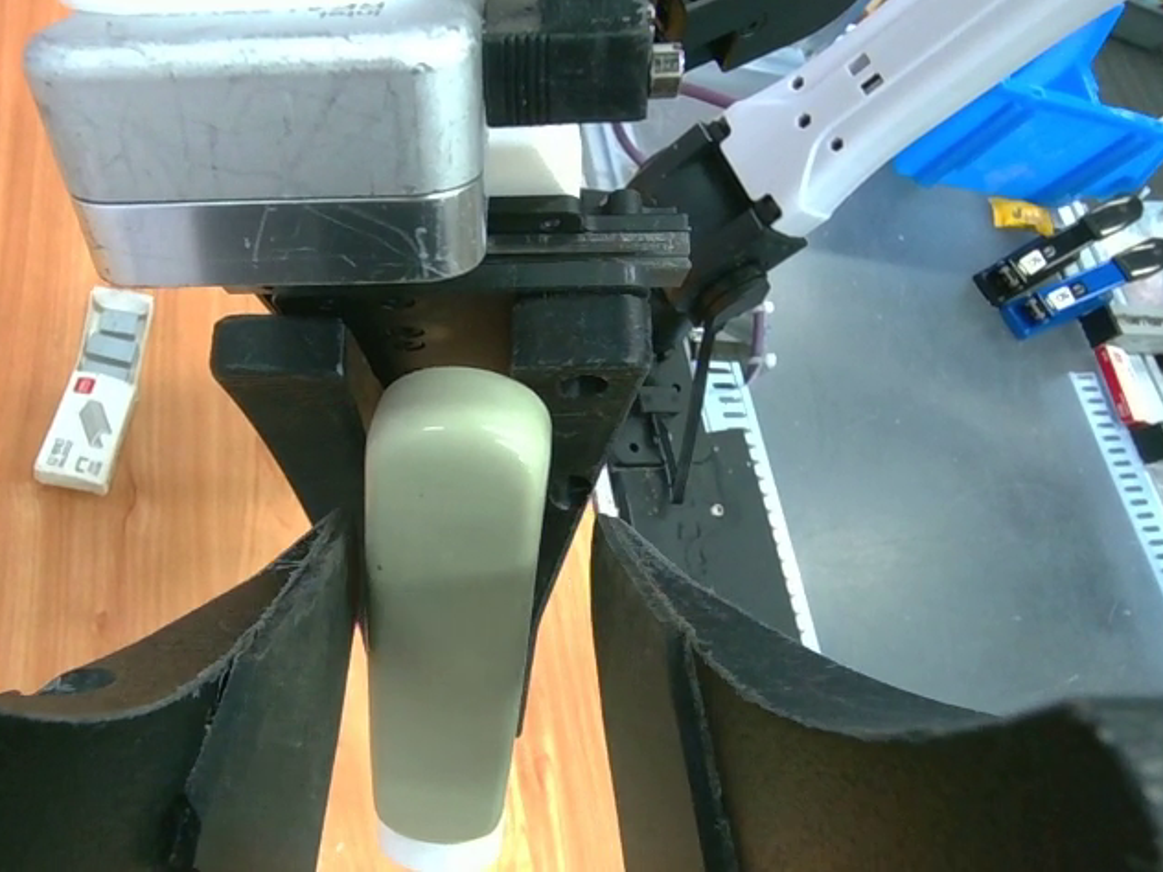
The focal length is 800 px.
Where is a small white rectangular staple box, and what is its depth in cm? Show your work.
Pixel: (83, 440)
Endpoints: (69, 381), (134, 400)
Apparent span = sqrt((134 - 69)^2 + (400 - 381)^2) = 68 px
Real span ≈ 3.1 cm
Depth = focal length * real span / apparent span = 800 * 3.1 / 68 = 36.5 cm
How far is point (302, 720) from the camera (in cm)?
9.8
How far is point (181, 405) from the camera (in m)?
0.408
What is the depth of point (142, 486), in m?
0.386
